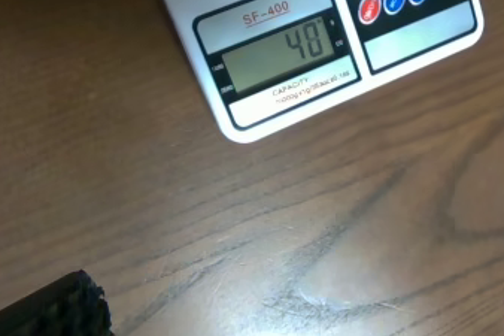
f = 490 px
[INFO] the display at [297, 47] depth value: 23cm
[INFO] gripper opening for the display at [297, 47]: 2cm
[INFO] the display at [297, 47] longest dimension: 5cm
